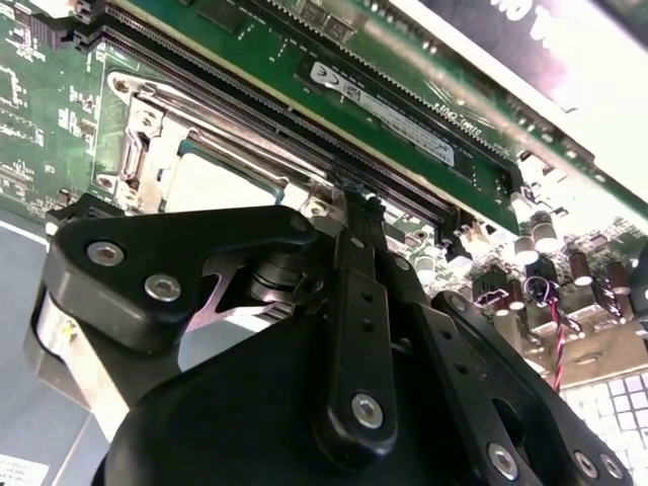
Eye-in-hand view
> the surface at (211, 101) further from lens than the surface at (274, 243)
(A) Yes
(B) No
A
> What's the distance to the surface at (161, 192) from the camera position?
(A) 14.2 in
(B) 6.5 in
B
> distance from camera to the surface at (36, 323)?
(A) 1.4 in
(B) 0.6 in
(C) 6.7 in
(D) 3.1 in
D
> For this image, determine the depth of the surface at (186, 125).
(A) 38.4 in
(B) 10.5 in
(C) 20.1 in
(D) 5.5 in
D
